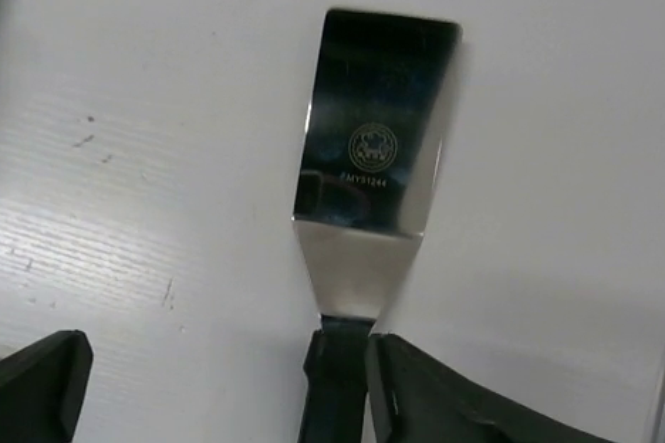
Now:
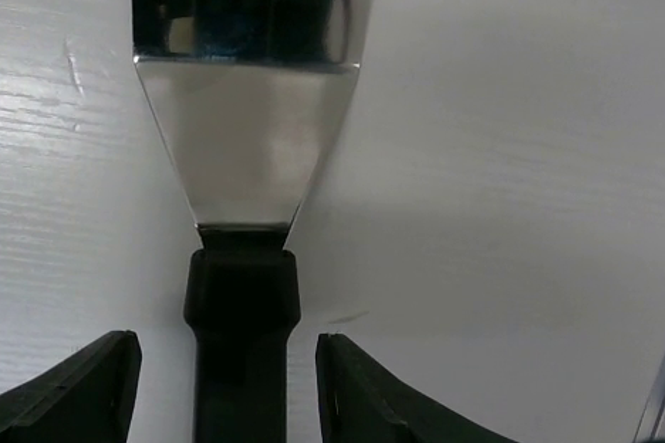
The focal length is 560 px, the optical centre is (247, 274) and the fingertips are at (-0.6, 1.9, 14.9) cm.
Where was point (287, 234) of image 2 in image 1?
[373, 324]
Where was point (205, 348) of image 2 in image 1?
[314, 390]
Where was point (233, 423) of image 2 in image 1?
out of view
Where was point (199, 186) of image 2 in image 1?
[323, 291]
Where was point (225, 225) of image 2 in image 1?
[337, 315]
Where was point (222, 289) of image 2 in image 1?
[331, 351]
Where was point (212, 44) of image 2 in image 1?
[338, 215]
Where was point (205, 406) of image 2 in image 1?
[307, 434]
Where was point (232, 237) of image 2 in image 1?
[340, 322]
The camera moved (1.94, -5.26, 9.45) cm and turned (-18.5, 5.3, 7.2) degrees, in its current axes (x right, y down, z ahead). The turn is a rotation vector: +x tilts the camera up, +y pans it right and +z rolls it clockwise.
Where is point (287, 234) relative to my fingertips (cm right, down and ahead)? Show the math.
Match in image 1: (373, 324)
Lens distortion: small
Without the rotation = (373, 324) rotated by (18.5, -5.3, -7.2) degrees = (316, 128)
Shift in y = 128 - 234 = -106 px
Pixels from centre = 128 - 274 = -146 px
Depth = (focal length · move down - pixels from centre · move ahead) / shift = (560 · (-5.26) - (-146) · 9.45) / (-106) = (-2945.6 - (-1379.7)) / (-106) = -1565.9 / (-106) = 14.8 cm
Right of the camera = (x - centre x) · depth / focal length = (287 - 247) · 14.8 / 560 = 1.1 cm
Down from the camera = (y - centre y) · depth / focal length = (234 - 274) · 14.8 / 560 = -1.1 cm
From the fingertips = (right, down, depth) - fingertips = (1.1, -1.1, 14.8) - (-0.6, 1.9, 14.9) = (1.7, -3.0, -0.1) cm
Would the fingertips close on that exact spot? no
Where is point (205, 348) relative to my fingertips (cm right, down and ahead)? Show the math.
Match in image 1: (314, 390)
Lens distortion: small
Without the rotation = (314, 390) rotated by (18.5, -5.3, -7.2) degrees = (263, 202)
Shift in y = 202 - 348 = -146 px
Pixels from centre = 202 - 274 = -72 px
Depth = (focal length · move down - pixels from centre · move ahead) / shift = (560 · (-5.26) - (-72) · 9.45) / (-146) = (-2945.6 - (-680.4)) / (-146) = -2265.2 / (-146) = 15.5 cm
Right of the camera = (x - centre x) · depth / focal length = (205 - 247) · 15.5 / 560 = -1.2 cm
Down from the camera = (y - centre y) · depth / focal length = (348 - 274) · 15.5 / 560 = 2.0 cm
From the fingertips = (right, down, depth) - fingertips = (-1.2, 2.0, 15.5) - (-0.6, 1.9, 14.9) = (-0.6, 0.1, 0.6) cm
Would the fingertips close on that exact spot? yes
